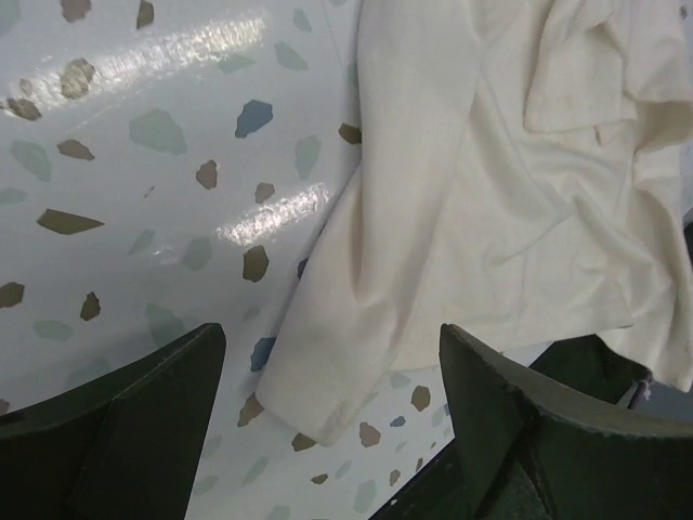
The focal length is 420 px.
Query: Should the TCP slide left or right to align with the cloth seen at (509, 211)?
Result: Right
